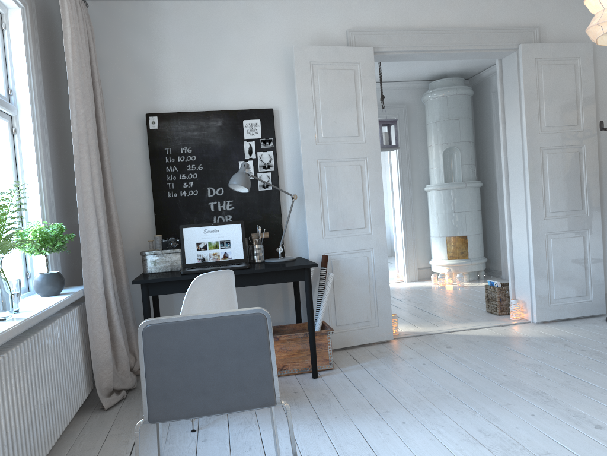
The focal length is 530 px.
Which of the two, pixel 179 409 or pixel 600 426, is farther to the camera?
pixel 600 426

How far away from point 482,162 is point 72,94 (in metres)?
5.94

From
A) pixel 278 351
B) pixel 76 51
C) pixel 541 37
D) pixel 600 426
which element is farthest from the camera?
pixel 541 37

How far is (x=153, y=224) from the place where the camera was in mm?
3961

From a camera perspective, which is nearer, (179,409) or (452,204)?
(179,409)

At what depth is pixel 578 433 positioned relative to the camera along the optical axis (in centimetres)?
239

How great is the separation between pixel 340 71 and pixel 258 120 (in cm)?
74

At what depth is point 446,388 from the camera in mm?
3098

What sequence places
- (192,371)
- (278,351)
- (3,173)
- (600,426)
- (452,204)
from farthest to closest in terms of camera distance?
1. (452,204)
2. (278,351)
3. (3,173)
4. (600,426)
5. (192,371)

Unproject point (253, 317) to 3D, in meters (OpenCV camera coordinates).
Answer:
(-0.16, 0.26, 1.71)

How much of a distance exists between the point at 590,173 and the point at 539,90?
839 millimetres

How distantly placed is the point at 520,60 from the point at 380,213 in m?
1.76

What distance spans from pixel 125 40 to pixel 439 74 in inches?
179

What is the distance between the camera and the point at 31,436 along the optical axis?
2165mm

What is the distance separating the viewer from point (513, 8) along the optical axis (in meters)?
4.42

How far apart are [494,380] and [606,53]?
3207 mm

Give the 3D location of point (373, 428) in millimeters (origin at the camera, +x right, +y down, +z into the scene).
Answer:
(349, 946, 2611)

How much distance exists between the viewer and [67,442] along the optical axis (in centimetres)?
272

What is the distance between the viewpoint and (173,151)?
3915 mm

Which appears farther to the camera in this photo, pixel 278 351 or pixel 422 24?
pixel 422 24

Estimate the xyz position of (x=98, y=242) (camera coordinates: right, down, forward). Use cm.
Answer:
(-123, 3, 315)

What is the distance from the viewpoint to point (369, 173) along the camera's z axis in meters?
4.15

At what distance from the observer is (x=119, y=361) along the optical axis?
333 centimetres
